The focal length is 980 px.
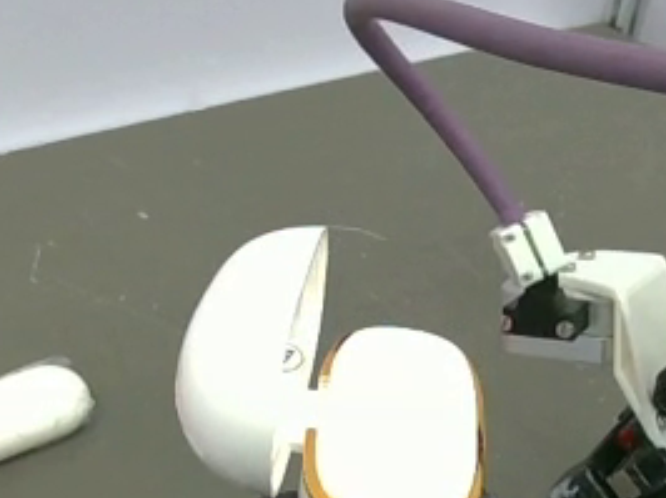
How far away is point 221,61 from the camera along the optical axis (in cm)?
80.2

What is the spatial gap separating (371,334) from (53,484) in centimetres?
33.6

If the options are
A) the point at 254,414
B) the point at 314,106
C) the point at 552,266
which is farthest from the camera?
the point at 314,106

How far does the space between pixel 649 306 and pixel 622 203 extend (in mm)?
425

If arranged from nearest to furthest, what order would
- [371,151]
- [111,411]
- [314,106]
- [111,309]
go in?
[111,411]
[111,309]
[371,151]
[314,106]

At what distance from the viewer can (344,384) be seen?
13.1 centimetres

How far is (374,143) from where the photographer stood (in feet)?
2.44

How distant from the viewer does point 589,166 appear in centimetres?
73.1

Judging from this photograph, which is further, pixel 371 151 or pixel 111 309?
pixel 371 151

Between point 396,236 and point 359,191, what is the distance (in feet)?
0.20

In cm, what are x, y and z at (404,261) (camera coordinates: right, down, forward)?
(4.4, 0.9, 61.0)

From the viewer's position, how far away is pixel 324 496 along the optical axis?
0.369 feet

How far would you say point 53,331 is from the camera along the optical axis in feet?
1.74

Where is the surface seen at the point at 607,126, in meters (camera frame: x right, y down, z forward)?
(0.219, -0.097, 0.793)

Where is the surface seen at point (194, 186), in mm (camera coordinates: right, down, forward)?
(-93, -40, 674)

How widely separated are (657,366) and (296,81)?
616mm

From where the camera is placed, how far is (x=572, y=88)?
0.85 meters

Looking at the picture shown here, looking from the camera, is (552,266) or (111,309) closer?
(552,266)

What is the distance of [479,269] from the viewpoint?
0.61 meters

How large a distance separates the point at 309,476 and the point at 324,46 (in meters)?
0.76

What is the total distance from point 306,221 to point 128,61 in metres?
0.21

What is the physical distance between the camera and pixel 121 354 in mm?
518
